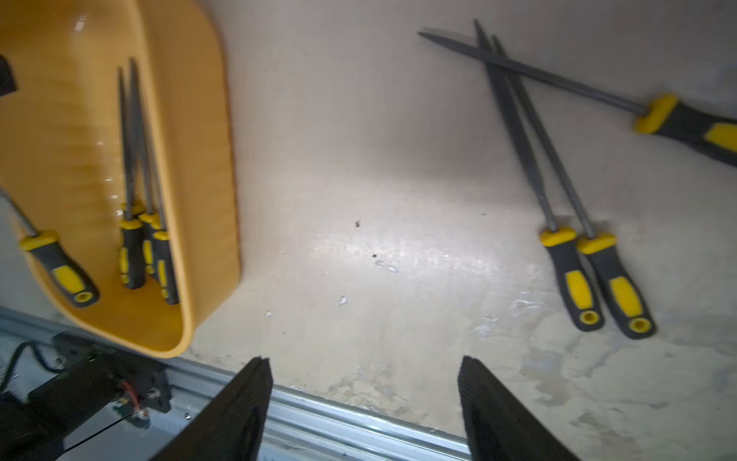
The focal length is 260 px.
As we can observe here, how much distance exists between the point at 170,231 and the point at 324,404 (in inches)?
8.25

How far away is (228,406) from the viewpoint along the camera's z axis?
7.0 cm

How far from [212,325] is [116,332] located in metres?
0.078

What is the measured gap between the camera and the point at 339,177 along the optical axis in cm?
18.4

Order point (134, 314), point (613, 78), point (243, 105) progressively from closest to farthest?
point (613, 78)
point (243, 105)
point (134, 314)

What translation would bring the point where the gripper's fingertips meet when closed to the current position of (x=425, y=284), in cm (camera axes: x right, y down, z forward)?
(4.4, -1.3, 9.5)

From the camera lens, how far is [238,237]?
0.227 meters

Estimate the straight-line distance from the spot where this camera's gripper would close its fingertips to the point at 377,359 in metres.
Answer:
0.140

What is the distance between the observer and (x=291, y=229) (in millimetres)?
209

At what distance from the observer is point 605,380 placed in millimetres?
174

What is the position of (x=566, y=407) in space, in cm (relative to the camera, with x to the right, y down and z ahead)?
(14.6, 12.0, 18.7)

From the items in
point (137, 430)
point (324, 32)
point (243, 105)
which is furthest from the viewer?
point (137, 430)

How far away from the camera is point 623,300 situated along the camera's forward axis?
0.143 m

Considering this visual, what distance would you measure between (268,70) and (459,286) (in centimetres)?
19.2

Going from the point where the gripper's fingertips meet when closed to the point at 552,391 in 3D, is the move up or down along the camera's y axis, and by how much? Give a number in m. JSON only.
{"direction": "down", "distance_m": 0.059}

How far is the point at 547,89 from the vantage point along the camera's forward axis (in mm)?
137

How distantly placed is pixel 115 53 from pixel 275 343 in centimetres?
26.5

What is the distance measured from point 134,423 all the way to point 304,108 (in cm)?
51.3

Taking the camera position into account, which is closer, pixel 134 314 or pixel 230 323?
pixel 134 314

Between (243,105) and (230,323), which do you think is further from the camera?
(230,323)

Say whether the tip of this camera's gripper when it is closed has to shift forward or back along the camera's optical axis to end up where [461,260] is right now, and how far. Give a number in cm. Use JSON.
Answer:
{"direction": "forward", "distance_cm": 8.2}

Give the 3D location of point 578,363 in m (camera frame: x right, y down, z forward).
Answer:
(0.146, 0.086, 0.175)

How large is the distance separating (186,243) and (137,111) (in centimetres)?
13.3

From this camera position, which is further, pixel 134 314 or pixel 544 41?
pixel 134 314

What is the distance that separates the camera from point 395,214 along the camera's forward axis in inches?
7.10

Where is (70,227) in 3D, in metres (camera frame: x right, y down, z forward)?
(-0.256, -0.001, 0.224)

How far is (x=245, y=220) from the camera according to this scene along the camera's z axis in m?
0.220
